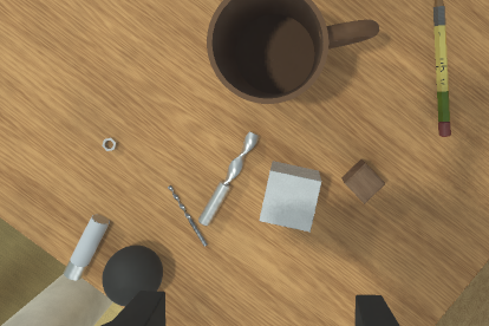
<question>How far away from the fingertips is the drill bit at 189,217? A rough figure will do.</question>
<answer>Looks like 8 inches.</answer>
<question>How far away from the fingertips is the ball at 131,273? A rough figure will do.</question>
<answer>Looks like 8 inches.</answer>
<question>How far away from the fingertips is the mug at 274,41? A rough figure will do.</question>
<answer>Looks like 9 inches.</answer>
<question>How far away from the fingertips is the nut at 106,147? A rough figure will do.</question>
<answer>Looks like 9 inches.</answer>
